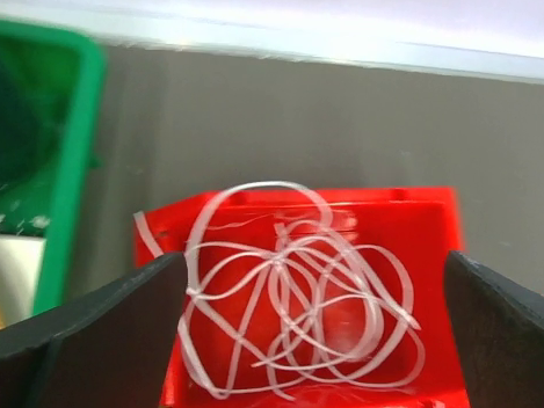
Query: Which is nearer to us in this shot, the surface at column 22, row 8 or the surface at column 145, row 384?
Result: The surface at column 145, row 384.
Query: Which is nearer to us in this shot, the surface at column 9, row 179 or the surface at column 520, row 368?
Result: The surface at column 520, row 368.
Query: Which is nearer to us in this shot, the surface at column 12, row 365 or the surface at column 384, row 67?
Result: The surface at column 12, row 365.
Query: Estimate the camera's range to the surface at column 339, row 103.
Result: Approximately 34.4 cm.
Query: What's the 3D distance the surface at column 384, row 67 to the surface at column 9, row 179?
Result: Approximately 27.3 cm.
